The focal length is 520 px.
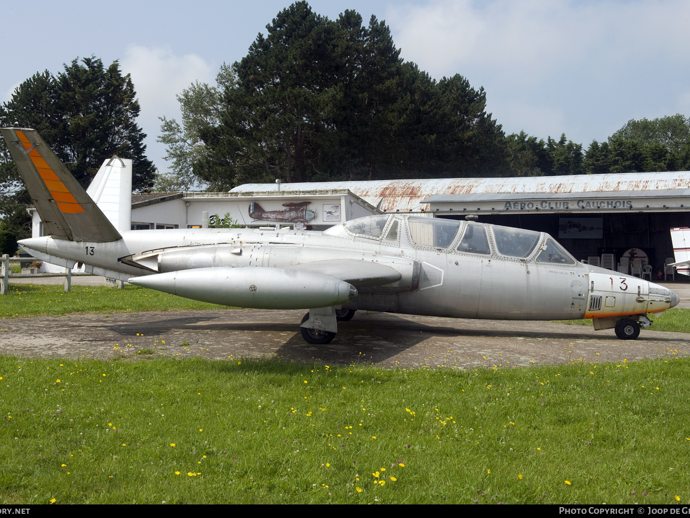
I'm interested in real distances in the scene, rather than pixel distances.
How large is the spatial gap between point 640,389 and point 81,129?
62.8 meters

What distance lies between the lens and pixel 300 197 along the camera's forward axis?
3205 cm

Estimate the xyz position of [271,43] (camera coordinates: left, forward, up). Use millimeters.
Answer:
(7762, 55405, 22799)

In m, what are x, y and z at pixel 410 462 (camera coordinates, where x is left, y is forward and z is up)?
(-0.57, 4.62, -1.79)

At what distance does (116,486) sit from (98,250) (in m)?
7.94

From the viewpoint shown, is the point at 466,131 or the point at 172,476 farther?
the point at 466,131

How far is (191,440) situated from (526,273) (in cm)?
769

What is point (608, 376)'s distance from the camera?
7.52 meters

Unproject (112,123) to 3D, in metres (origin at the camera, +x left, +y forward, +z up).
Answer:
(26.37, 58.96, 15.36)

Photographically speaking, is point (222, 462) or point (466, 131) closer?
point (222, 462)

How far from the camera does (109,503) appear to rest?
12.4 feet

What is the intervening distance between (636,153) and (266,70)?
56.2 m

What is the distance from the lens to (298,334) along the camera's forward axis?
10.7 m

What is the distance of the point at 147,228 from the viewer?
102 feet

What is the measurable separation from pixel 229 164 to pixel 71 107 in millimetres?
21167

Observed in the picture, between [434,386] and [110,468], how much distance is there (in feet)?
13.3

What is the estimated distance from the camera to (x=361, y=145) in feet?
181

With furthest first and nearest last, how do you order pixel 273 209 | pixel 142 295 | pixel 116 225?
1. pixel 273 209
2. pixel 142 295
3. pixel 116 225

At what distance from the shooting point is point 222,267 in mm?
7993

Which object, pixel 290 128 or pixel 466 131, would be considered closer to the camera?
pixel 290 128

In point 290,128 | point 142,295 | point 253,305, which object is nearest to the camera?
point 253,305

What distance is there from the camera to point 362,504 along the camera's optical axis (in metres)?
3.95

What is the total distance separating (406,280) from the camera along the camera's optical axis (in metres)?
10.1
